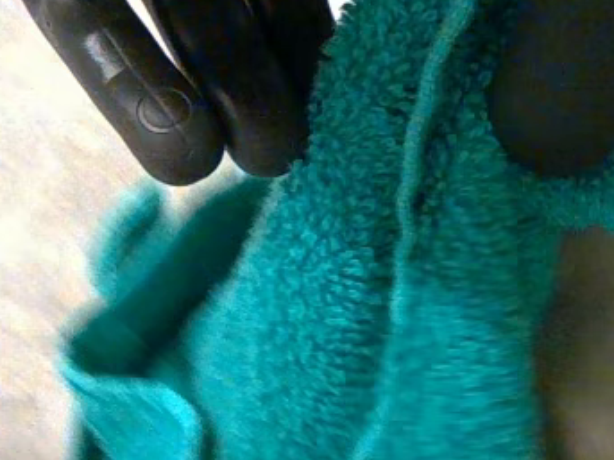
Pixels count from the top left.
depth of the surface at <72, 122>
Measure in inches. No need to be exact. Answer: 18 inches
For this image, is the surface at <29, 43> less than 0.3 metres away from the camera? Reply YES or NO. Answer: NO
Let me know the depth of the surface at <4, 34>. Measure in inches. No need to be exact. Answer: 17 inches
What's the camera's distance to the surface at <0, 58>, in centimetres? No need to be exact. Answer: 43 centimetres
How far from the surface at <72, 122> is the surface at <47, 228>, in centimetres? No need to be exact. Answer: 7 centimetres
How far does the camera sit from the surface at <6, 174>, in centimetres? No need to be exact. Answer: 44 centimetres
